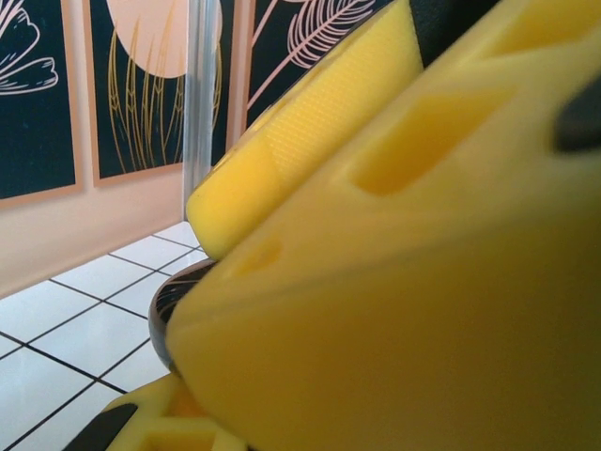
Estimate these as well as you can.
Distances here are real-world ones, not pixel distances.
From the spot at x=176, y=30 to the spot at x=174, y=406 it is 29 in.
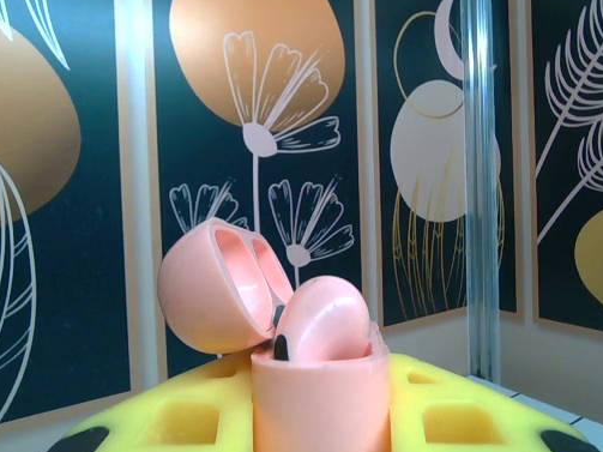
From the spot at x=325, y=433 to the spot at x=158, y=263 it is 21 in.
